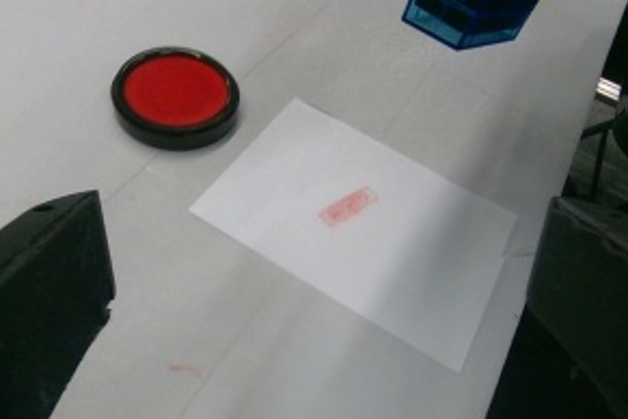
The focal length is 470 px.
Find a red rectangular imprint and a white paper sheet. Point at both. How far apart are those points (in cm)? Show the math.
Red rectangular imprint: pixel (361, 199), depth ≈ 25.0 cm
White paper sheet: pixel (370, 227), depth ≈ 24.1 cm
Gap across the image ≈ 1.6 cm
Depth gap = 25.0 − 24.1 = 0.9 cm
Straight-line distance = √(gap across the image² + depth gap²) = √(1.6² + 0.9²) = 1.8 cm
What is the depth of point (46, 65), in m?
0.267
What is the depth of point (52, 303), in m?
0.074
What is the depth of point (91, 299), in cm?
8.6
